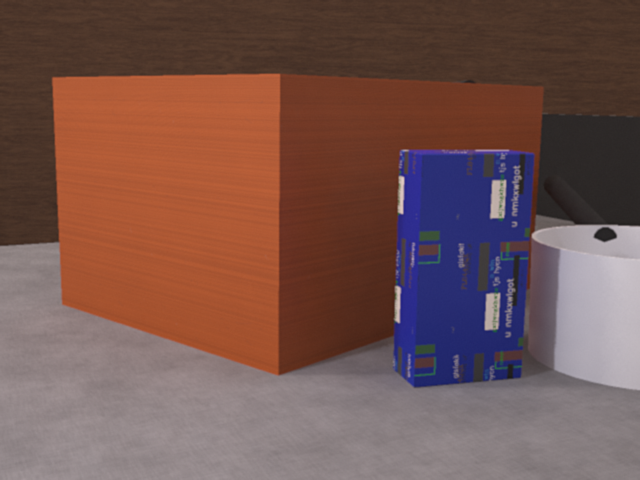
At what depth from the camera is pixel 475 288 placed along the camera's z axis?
0.57 metres

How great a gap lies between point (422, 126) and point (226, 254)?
0.21m

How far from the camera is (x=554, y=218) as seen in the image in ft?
4.72

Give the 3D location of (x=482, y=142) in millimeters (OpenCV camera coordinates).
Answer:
(157, -94, 774)

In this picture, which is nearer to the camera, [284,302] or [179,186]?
[284,302]

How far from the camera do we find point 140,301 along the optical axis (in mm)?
703

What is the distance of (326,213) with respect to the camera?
0.61 m

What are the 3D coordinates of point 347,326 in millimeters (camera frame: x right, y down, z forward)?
(22, 70, 651)

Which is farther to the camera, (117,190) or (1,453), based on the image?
(117,190)

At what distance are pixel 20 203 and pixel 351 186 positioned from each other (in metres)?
3.24

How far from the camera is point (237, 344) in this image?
623 mm

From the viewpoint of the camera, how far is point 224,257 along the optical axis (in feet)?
2.04

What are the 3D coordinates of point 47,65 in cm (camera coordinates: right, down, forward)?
(-118.8, -76.1, 349.5)

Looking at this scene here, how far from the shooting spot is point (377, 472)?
44.3 cm

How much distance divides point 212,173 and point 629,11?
12.638 ft

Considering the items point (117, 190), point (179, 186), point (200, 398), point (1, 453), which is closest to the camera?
point (1, 453)

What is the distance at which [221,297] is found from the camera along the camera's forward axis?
2.064 feet

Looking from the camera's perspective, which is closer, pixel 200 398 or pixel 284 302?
pixel 200 398

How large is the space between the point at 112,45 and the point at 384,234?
10.283ft

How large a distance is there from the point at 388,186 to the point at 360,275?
0.08 meters

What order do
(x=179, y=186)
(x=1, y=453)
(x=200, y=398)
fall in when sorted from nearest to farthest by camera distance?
(x=1, y=453) < (x=200, y=398) < (x=179, y=186)

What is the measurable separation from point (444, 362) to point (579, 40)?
370.9 centimetres

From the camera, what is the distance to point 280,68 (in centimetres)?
368.3
